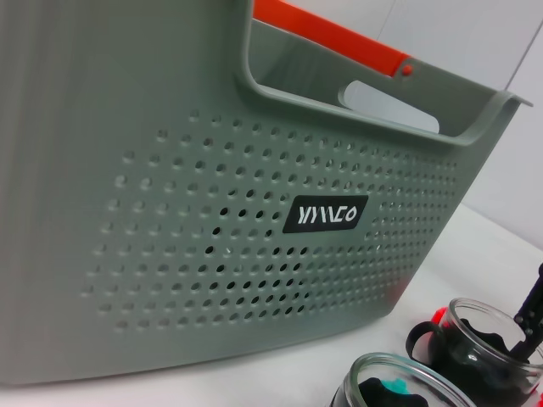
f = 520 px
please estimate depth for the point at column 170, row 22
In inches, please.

6.8 inches

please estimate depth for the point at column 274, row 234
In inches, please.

10.1 inches

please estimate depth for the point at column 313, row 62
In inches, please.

19.9 inches

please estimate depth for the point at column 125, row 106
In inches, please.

7.1 inches

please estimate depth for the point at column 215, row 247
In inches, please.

9.4 inches

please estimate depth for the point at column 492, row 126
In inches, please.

13.3 inches

